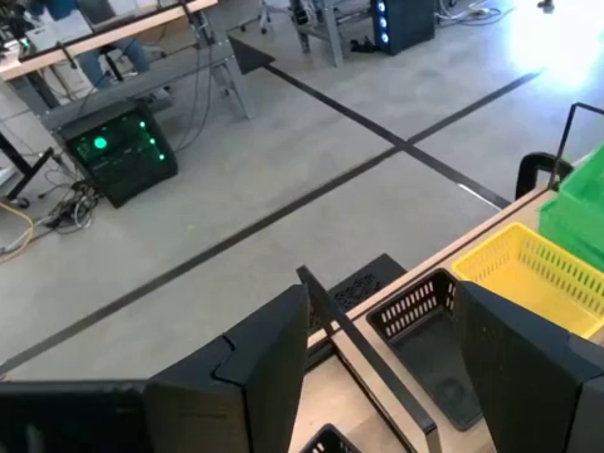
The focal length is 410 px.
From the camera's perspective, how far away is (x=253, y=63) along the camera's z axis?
13.008 feet

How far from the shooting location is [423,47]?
11.092 feet

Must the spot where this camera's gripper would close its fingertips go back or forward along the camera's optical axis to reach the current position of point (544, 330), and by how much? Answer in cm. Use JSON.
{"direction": "back", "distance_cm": 3.6}

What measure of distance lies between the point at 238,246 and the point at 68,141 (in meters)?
1.162

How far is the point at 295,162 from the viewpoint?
2.529 metres

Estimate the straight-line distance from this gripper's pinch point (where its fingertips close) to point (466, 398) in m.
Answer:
0.379

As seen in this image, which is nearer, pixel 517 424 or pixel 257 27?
pixel 517 424

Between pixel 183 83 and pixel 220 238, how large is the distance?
7.286ft

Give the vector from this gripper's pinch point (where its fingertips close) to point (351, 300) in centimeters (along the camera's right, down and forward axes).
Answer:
(9.4, 14.8, 81.7)

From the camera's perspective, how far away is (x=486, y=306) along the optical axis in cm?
8.4

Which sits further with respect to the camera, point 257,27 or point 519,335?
point 257,27

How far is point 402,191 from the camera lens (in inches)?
81.81

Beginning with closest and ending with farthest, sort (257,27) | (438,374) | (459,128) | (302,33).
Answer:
(438,374) → (459,128) → (302,33) → (257,27)

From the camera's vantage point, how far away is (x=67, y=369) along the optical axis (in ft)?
5.891

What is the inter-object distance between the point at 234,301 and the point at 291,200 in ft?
2.237

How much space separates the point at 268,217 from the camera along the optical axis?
7.207ft

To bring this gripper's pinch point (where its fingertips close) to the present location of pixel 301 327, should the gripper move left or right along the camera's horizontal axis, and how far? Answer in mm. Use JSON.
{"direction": "left", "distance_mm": 21}

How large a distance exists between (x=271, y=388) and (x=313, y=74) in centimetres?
363.4

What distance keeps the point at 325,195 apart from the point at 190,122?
155.4 cm

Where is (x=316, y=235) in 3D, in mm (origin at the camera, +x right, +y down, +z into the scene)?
(74, 46, 1993)

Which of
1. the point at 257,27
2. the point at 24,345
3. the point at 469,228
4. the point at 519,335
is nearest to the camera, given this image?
the point at 519,335

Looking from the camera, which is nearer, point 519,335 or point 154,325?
point 519,335

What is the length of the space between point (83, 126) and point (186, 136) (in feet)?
2.499

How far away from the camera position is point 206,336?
1712 millimetres

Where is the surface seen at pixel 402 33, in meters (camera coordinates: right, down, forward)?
(0.837, -1.615, 3.339)

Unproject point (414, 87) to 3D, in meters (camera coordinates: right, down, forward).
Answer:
(0.816, -1.007, 2.886)

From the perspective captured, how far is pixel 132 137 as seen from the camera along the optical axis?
254.1cm
